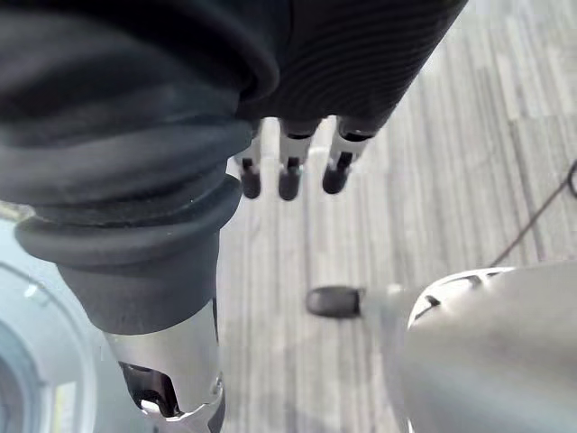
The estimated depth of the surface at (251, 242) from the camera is 26 inches.
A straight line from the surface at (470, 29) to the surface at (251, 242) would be 32 inches long.
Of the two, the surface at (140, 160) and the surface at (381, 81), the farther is the surface at (381, 81).
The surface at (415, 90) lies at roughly 28 inches from the camera.
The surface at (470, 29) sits 29 inches from the camera.
